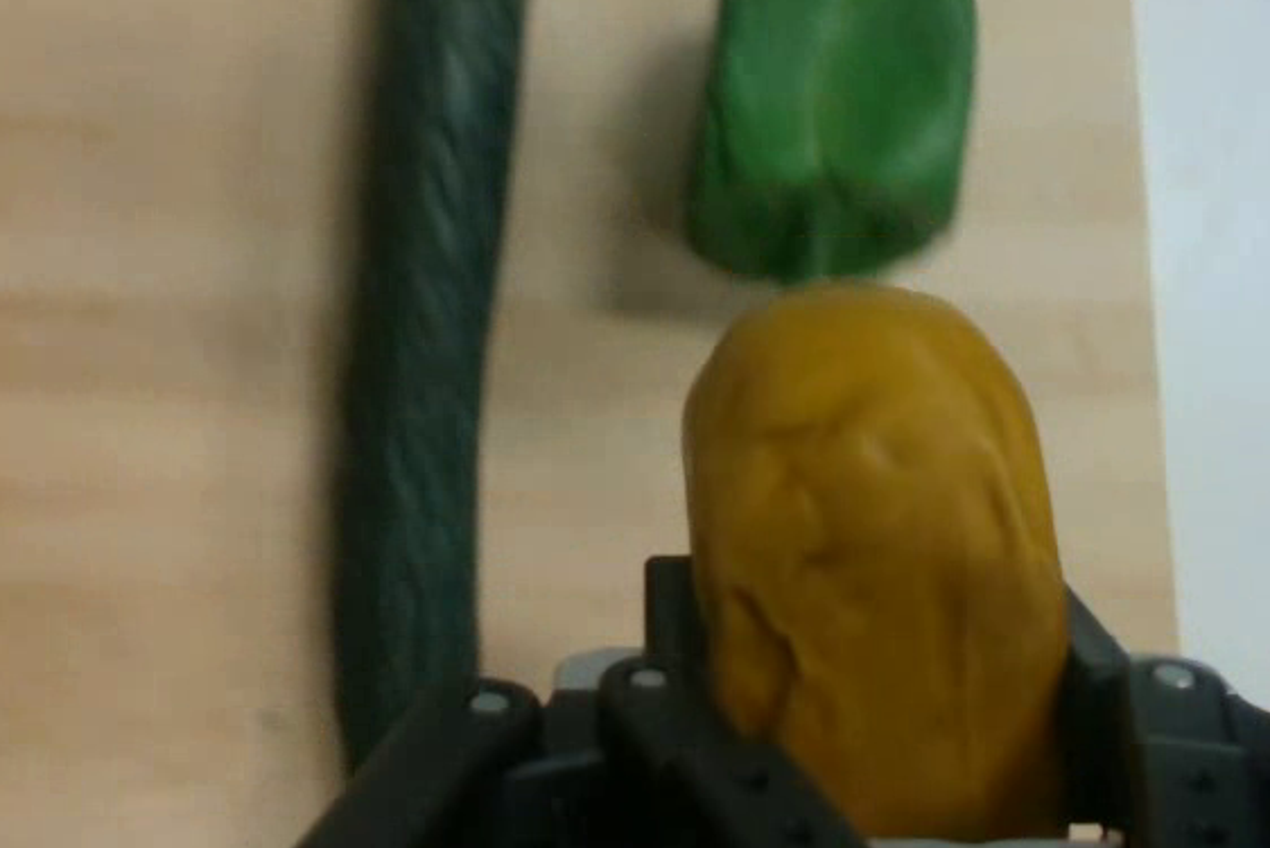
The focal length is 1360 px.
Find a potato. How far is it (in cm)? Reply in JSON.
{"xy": [880, 552], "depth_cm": 13.5}
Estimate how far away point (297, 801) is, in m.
0.34
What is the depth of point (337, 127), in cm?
35.6
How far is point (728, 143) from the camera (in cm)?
30.3
